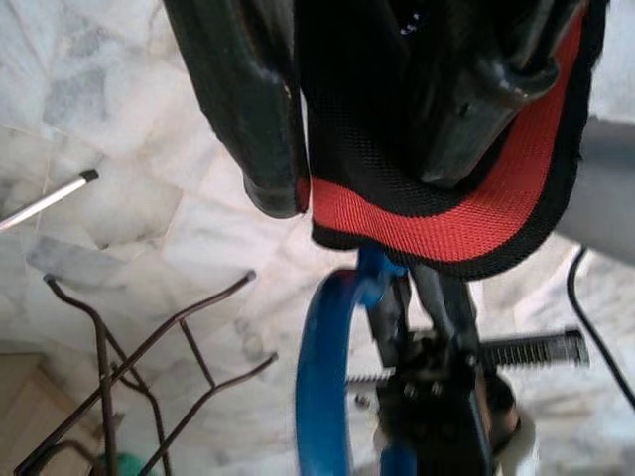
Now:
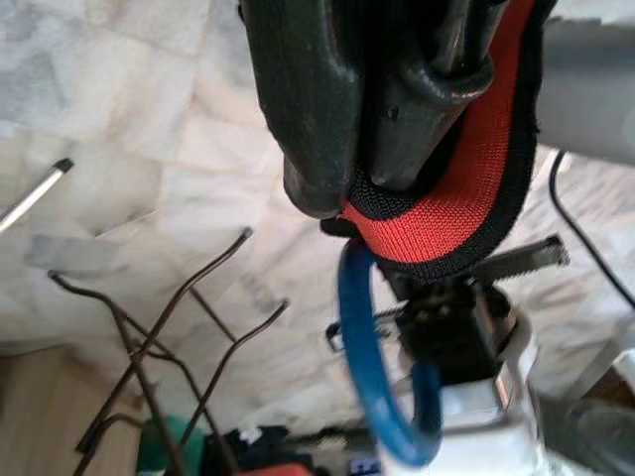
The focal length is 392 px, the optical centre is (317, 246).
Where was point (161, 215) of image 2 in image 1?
[170, 241]
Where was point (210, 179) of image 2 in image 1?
[226, 216]
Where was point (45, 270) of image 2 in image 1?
[43, 273]
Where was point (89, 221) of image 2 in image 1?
[99, 233]
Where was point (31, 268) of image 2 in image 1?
[30, 268]
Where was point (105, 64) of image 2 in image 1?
[153, 90]
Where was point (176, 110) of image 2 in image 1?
[208, 144]
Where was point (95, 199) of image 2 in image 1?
[110, 213]
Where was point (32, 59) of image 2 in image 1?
[88, 73]
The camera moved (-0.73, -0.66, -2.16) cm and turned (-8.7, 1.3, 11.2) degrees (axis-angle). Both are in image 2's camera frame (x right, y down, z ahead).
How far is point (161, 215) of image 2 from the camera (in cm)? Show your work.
Same point in image 1: (170, 241)
Lens distortion: small
Without the rotation = (170, 241) rotated by (8.7, -1.3, -11.2) degrees = (155, 211)
Parallax in x = 155 - 161 = -6 px, too small to triangulate
Depth by eye ≈ 103.9 cm
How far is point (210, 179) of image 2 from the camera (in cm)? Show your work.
Same point in image 1: (226, 216)
Lens distortion: small
Without the rotation = (226, 216) rotated by (8.7, -1.3, -11.2) degrees = (205, 175)
Parallax in x = 205 - 210 = -5 px, too small to triangulate
Depth by eye ≈ 98.2 cm
